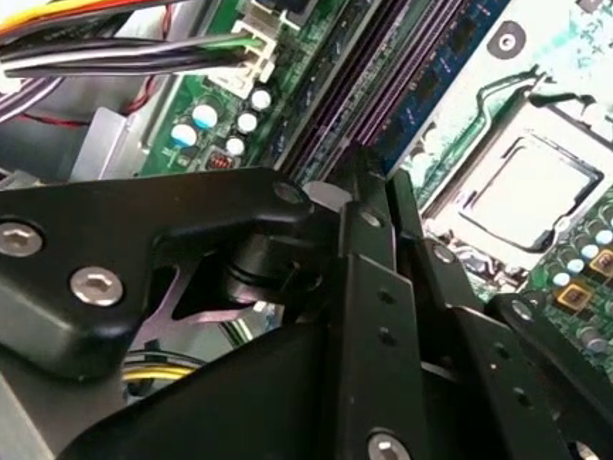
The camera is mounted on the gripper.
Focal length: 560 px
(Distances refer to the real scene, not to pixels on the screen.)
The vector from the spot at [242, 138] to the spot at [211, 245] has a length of eight centimetres.
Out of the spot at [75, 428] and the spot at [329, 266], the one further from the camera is the spot at [329, 266].
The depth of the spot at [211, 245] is ten centimetres.
